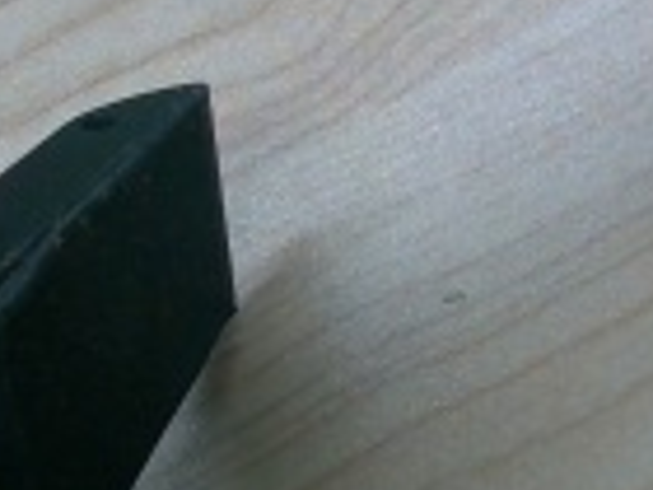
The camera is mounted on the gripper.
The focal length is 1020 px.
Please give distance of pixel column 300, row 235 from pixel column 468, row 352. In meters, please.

Roughly 0.027 m in a straight line.

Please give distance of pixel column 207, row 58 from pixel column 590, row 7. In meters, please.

Roughly 0.054 m in a straight line.

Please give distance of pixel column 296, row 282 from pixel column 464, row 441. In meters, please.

Roughly 0.029 m in a straight line.

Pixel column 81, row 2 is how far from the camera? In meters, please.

Maybe 0.156 m.

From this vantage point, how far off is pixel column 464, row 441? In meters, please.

Pixel column 464, row 441 sits about 0.122 m away.

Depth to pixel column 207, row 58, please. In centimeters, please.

Roughly 14.8 cm from the viewpoint.

